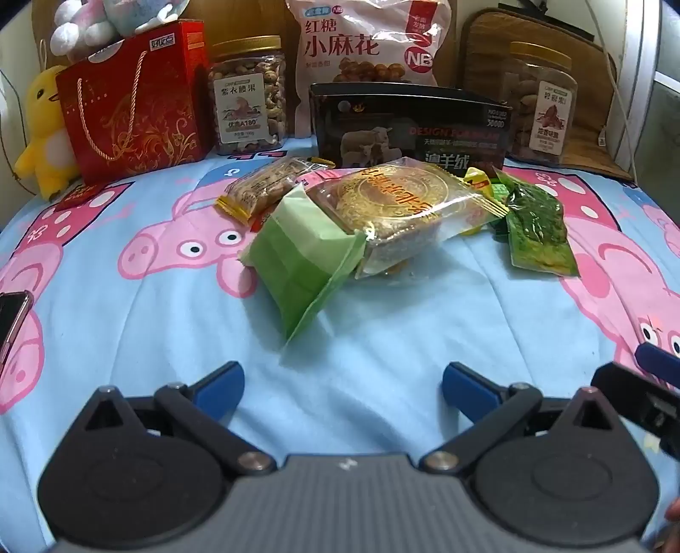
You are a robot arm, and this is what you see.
depth order the spot at pixel 225,322 vs the spot at pixel 576,238 - farther = spot at pixel 576,238
which farther the spot at pixel 217,114 vs the spot at pixel 499,368 = spot at pixel 217,114
depth difference (the spot at pixel 521,321 farther than the spot at pixel 476,491) (cm) = 12
depth at the spot at pixel 123,314 (cm) = 17
